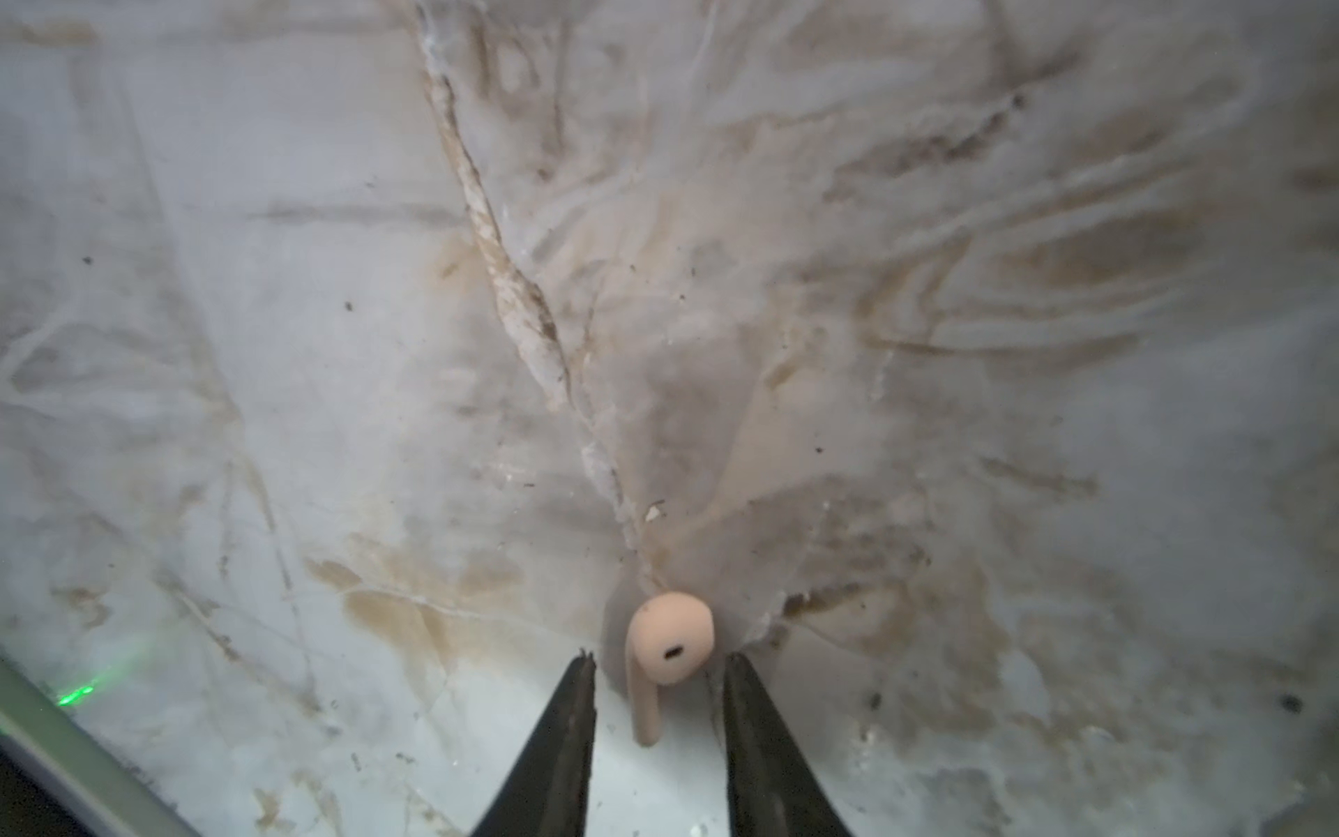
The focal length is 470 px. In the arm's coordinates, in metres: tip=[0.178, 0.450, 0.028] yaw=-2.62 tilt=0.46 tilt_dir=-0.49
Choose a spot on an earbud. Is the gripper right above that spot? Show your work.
Earbud: pixel (671, 632)
Spot straight below the gripper: (657, 673)
Offset right in the image ≈ 0.003 m
Offset up in the image ≈ 0.007 m
Image right, in the arm's axes = (cos(yaw), sin(yaw)) = (cos(-2.62), sin(-2.62)) = (-0.867, -0.498)
Image up, in the arm's axes = (-sin(yaw), cos(yaw)) = (0.498, -0.867)
Move = offset right · image right + offset up · image up = 0.003 · (-0.867, -0.498) + 0.007 · (0.498, -0.867) = (0.001, -0.008) m
Target = tip + move = (0.178, 0.450) + (0.001, -0.008) = (0.179, 0.442) m
Distance to move = √(0.001² + (-0.008)²) = 0.008 m
Lined up (within 0.02 m)? 0.008 < 0.02, so yes
